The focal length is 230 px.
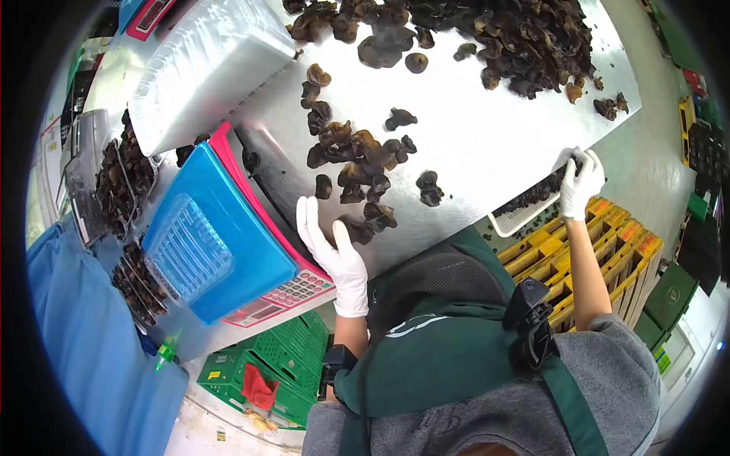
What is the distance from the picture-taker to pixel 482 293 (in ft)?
1.108

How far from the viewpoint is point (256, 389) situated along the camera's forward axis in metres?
0.762

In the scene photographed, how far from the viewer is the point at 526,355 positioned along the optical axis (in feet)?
0.512

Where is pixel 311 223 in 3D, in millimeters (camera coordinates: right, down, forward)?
(-95, -11, 305)

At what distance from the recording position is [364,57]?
0.832 ft

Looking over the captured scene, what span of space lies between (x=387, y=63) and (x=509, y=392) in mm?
418

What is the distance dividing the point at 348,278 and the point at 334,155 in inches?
6.98

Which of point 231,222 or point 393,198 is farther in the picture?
point 393,198

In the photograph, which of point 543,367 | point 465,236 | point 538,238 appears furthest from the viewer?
point 538,238

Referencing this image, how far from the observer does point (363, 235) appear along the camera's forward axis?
0.386m

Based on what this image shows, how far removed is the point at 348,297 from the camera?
0.334 meters

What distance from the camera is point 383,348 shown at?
24.5cm

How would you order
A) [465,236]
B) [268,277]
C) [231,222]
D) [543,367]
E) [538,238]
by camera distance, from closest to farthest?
1. [543,367]
2. [231,222]
3. [268,277]
4. [465,236]
5. [538,238]

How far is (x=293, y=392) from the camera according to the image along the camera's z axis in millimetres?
1008

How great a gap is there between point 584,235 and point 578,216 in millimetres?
37

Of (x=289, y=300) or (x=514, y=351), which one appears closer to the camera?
(x=514, y=351)

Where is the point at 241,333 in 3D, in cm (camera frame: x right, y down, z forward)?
(-51.5, 37.3, 68.2)

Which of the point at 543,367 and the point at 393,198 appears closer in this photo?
the point at 543,367

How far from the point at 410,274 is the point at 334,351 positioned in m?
0.171

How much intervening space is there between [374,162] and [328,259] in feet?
0.489

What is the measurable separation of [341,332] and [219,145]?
329 mm

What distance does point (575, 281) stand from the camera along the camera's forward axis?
0.302 meters

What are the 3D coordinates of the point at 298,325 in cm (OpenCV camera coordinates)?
(-51.8, 58.0, 129.8)
